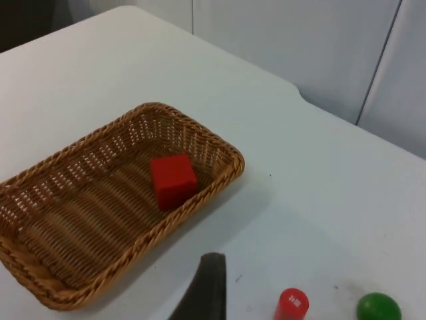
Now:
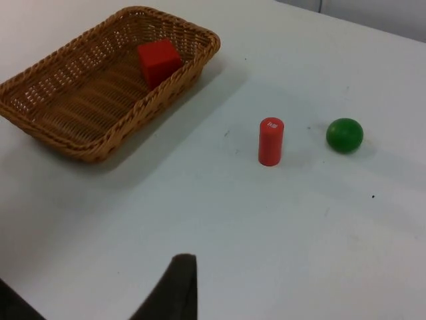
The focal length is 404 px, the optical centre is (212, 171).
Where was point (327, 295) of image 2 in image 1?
out of view
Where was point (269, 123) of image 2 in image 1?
[291, 297]
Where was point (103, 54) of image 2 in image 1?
[113, 153]
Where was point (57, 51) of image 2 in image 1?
[60, 152]
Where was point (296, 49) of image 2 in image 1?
[327, 170]
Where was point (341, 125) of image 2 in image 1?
[377, 302]
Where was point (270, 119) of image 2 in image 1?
[293, 291]
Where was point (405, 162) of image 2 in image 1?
out of view
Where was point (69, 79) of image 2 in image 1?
[69, 181]
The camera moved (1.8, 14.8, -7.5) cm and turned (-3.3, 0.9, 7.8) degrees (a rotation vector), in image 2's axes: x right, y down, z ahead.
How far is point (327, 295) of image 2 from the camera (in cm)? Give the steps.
Match in image 1: out of view, so can't triangulate
Depth: about 40.4 cm
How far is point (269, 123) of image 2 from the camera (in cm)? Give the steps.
Match in image 1: (291, 297)
Lens distortion: small
With the camera's turn undone = (291, 297) rotated by (3.3, -0.9, -7.8) degrees = (298, 260)
Shift in y = 260 - 123 = 137 px
Pixels from centre = 260 - 171 = 89 px
Depth = (focal length * move down - pixels from centre * move ahead) / shift = (404 * 14.8 - 89 * (-7.5)) / 137 = (5979.2 - (-667.5)) / 137 = 6646.7 / 137 = 48.5 cm
